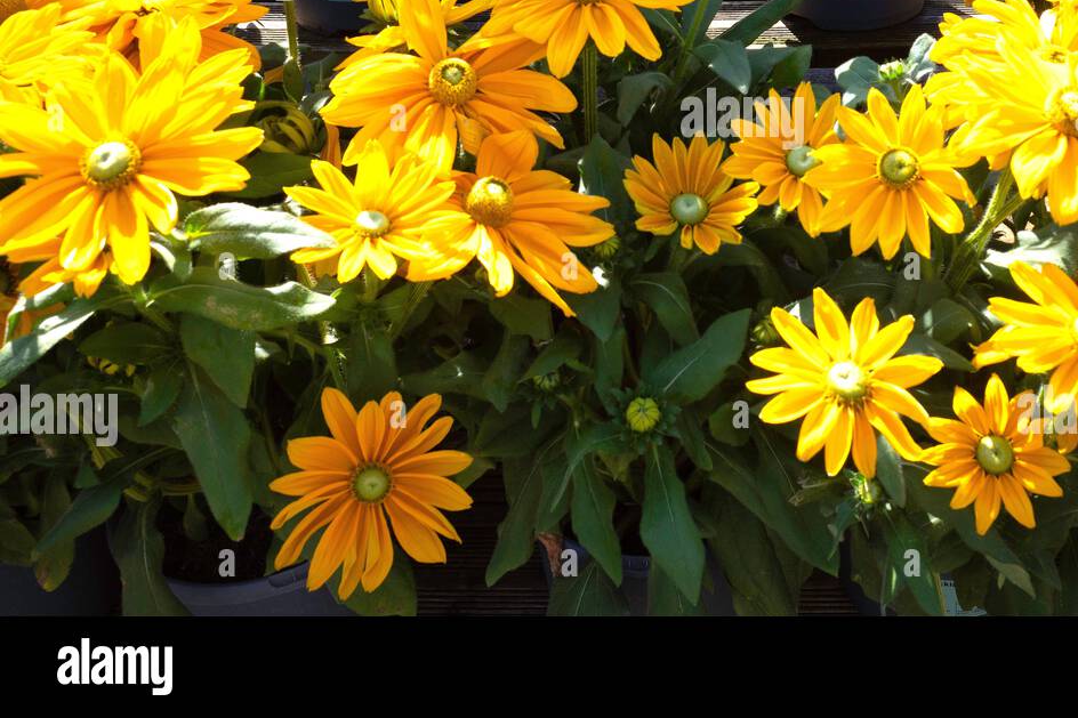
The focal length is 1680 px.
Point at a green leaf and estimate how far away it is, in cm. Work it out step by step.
Pixel: (217, 450)
Opposite edges: (192, 366), (241, 539)
Apparent size = √((241 - 192)² + (539 - 366)²) = 180 px
Physical size ≈ 8.6 cm
Depth = focal length · physical size / apparent size = 1680 · 8.6 / 180 = 80.3 cm
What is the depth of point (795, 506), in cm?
84.4
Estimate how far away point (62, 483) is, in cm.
87.6
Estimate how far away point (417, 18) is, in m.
0.819
